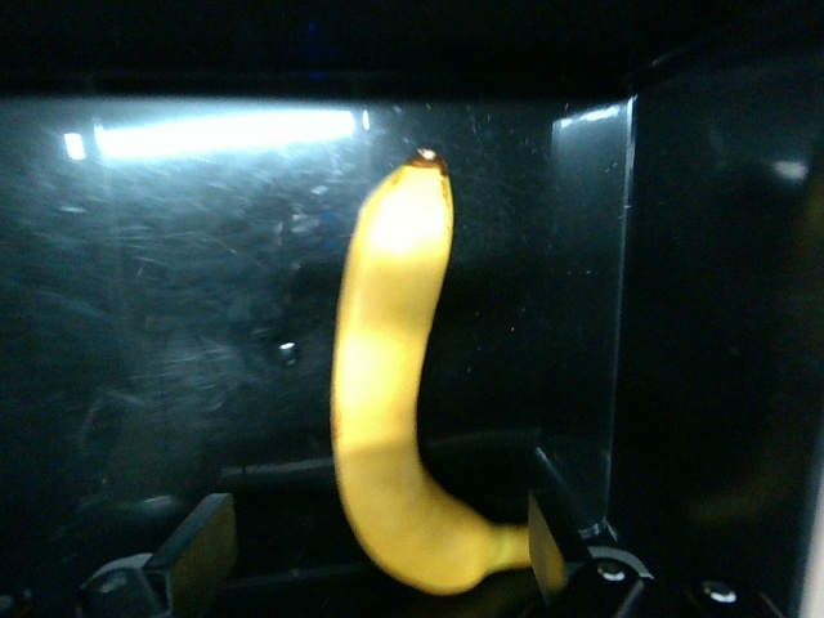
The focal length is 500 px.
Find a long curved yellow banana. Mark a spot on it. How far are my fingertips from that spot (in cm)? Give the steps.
Where the fingertips would meet: pixel (384, 503), depth ~ 16.4 cm
Long curved yellow banana: pixel (386, 385), depth ~ 18.4 cm
Ahead = object depth - fingertip depth = 18.4 - 16.4 = 2.0 cm
Right of the fingertips ~ 0.0 cm
Down from the fingertips ~ -3.6 cm
Total distance = sqrt(ahead**2 + right**2 + down**2) = sqrt(2.0**2 + 0.0**2 + (-3.6)**2) = 4.1 cm
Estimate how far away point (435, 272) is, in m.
0.18
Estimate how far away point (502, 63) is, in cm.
18.9
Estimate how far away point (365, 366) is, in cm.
18.1
